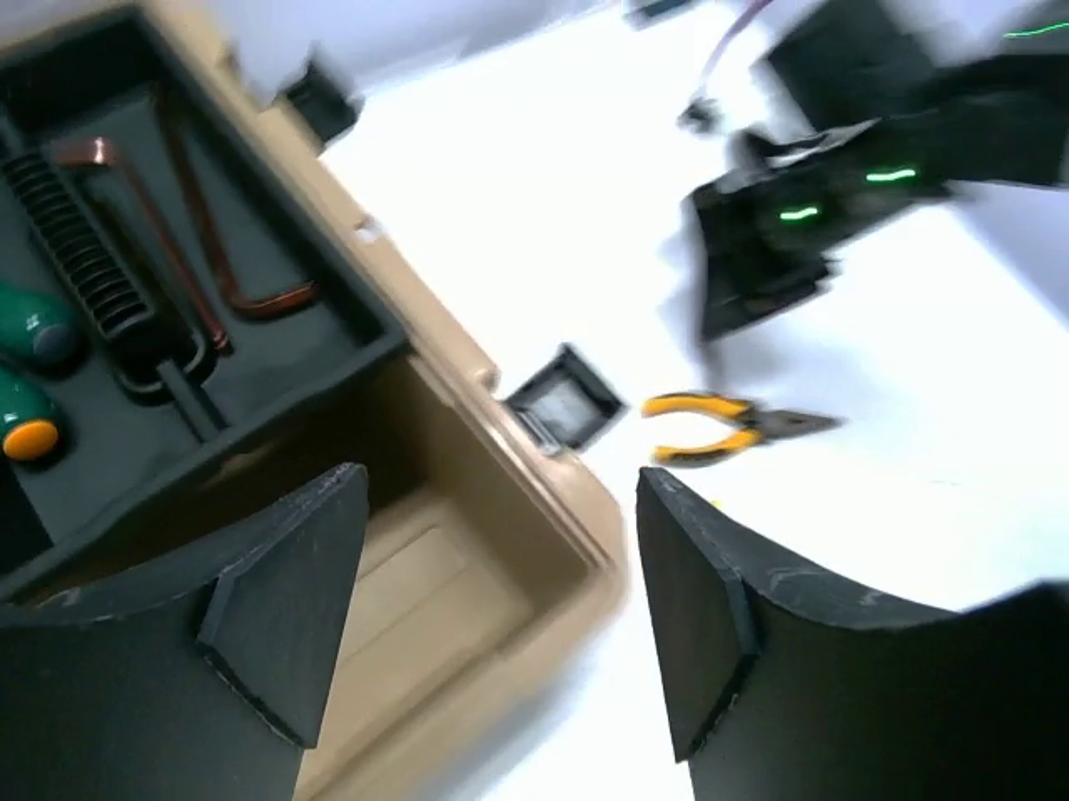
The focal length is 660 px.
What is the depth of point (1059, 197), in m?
0.591
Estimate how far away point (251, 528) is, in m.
0.104
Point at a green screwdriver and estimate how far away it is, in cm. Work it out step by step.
Pixel: (27, 409)
Opposite edges: (30, 382), (30, 459)
Apparent size = 459 − 382 = 77 px
Real size ≈ 3.7 cm
Distance from the camera = focal length × real size / apparent size = 660 × 3.7 / 77 = 31.7 cm
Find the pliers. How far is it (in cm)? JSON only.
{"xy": [762, 424], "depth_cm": 50.6}
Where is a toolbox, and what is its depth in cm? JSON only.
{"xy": [269, 349], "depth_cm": 34.9}
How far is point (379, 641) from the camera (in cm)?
41.9
